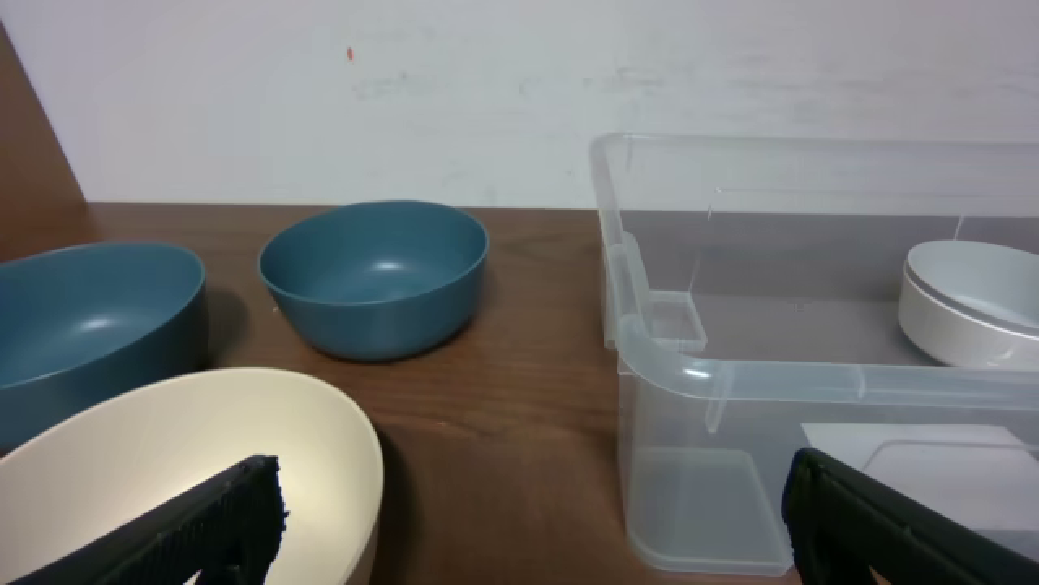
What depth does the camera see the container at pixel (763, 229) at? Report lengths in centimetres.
40.7 centimetres
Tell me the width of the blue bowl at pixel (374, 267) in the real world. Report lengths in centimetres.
14.9 centimetres
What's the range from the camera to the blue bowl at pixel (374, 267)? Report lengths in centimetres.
46.9 centimetres
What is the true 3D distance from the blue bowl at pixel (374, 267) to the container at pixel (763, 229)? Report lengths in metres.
0.326 metres
